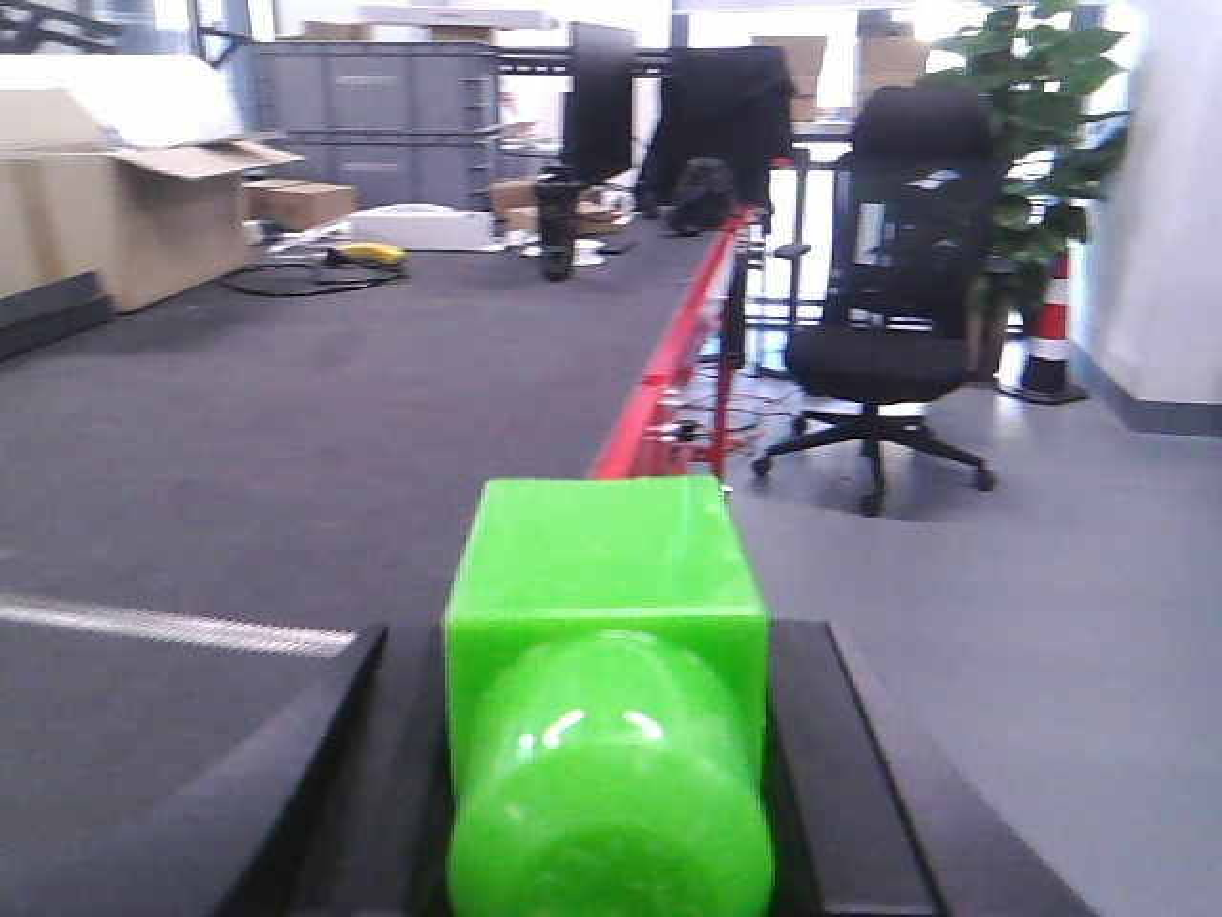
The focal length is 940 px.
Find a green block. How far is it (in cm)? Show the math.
Pixel: (602, 553)
Endpoints: (447, 698), (766, 695)
Span in the image = sqrt((766 - 447)**2 + (698 - 695)**2) = 319 px
Actual span ~ 3.2 cm
Depth = focal length * actual span / span in the image = 940 * 3.2 / 319 = 9.4 cm
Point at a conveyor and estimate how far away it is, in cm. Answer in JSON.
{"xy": [285, 419], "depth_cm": 107.8}
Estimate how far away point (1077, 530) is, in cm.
231.8
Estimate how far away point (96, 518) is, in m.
0.870
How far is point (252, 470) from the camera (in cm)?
94.9
